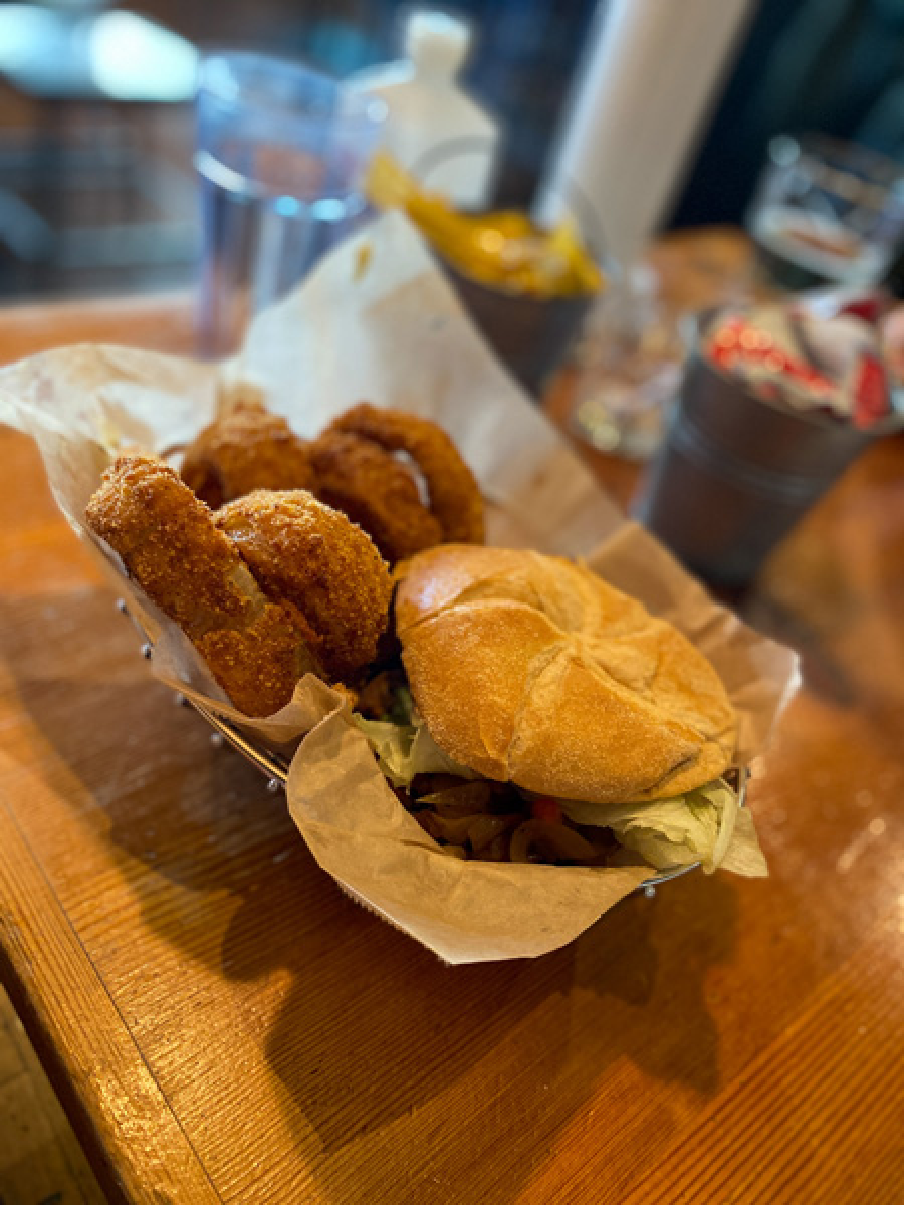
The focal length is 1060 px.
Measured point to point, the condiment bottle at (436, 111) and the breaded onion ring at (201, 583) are 377 millimeters apart.
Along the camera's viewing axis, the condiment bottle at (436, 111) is 564 millimeters out.
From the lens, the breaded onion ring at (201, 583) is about 294 millimeters away.
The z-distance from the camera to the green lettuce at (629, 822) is 301 millimeters.
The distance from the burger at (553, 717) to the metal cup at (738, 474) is 201 millimeters.
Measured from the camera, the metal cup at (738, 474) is 451 millimeters away.
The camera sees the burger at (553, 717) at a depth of 296 millimeters.
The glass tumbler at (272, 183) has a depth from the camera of 509 millimeters.
